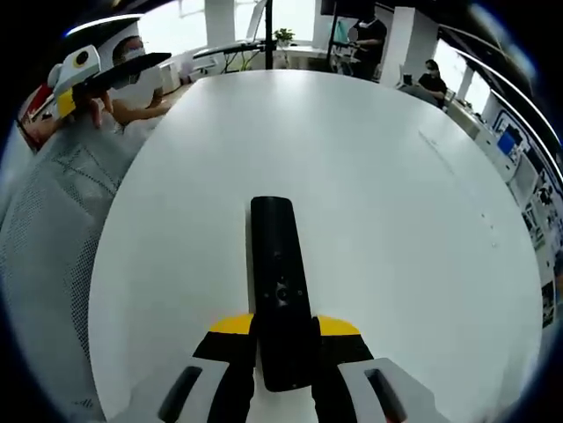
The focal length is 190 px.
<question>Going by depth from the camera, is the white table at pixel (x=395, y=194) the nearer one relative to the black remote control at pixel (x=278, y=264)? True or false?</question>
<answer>false</answer>
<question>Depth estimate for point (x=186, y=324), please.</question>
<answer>~117 mm</answer>
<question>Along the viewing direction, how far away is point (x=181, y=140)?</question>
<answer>~240 mm</answer>
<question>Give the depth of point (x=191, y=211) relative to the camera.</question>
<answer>~171 mm</answer>
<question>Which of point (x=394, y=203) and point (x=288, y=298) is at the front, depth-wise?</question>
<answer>point (x=288, y=298)</answer>
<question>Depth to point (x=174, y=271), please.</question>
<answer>~139 mm</answer>
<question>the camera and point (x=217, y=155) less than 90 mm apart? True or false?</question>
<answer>false</answer>
